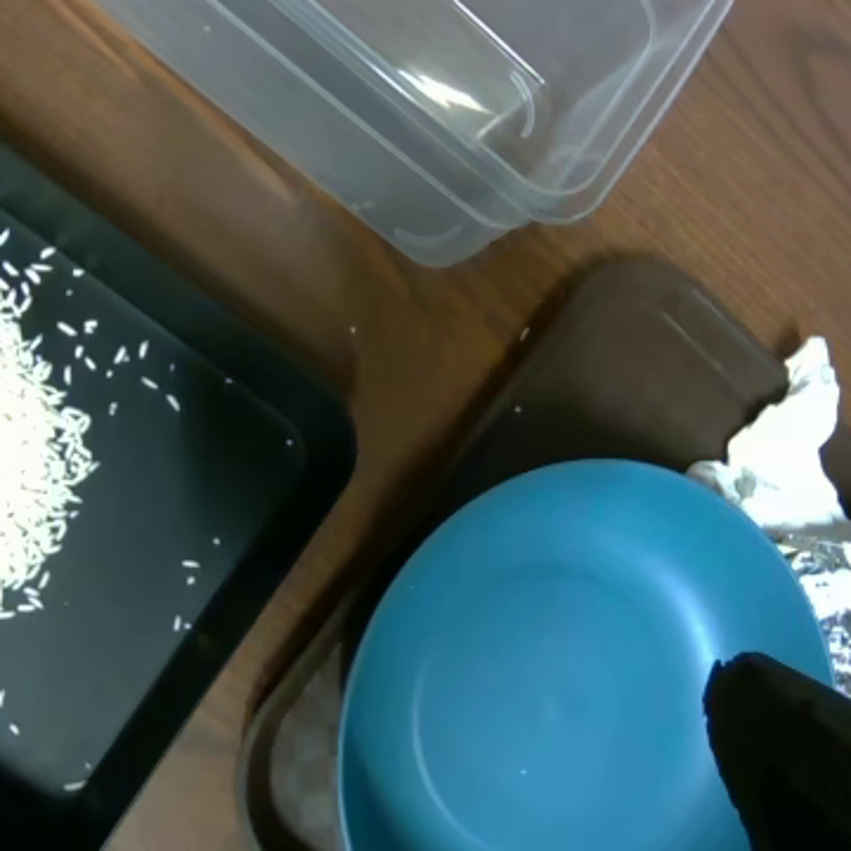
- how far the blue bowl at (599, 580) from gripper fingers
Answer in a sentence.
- From the fingertips, the distance to the blue bowl at (599, 580) comes to 25.4 cm.
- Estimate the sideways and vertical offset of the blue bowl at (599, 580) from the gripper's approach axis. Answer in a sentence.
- The sideways and vertical offset from the gripper's axis to the blue bowl at (599, 580) is 10.8 cm right and 12.8 cm down.
